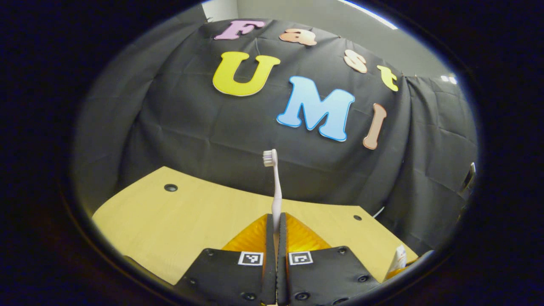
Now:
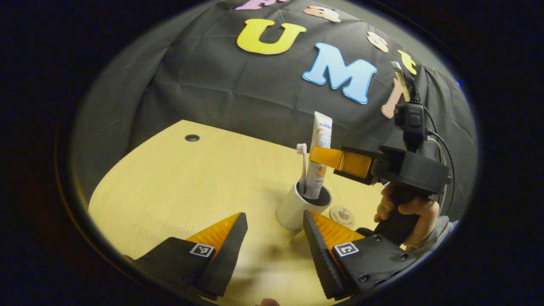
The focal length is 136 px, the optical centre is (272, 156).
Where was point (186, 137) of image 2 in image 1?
[165, 186]
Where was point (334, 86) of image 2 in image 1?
[309, 127]
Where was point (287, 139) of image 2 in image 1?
[264, 187]
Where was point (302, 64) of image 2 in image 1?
[276, 105]
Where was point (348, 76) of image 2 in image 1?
[324, 113]
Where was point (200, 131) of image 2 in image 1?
[179, 181]
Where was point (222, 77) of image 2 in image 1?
[198, 124]
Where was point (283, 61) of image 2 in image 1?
[257, 103]
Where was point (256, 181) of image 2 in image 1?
[226, 235]
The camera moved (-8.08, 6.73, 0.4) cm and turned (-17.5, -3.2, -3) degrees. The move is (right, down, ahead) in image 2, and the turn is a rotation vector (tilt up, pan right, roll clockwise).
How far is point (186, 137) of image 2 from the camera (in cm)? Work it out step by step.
Same point in image 1: (165, 186)
Lens distortion: too large to triangulate
Depth by eye ≈ 47.6 cm
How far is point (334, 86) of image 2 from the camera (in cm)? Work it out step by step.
Same point in image 1: (309, 127)
Lens distortion: too large to triangulate
Depth by eye ≈ 56.7 cm
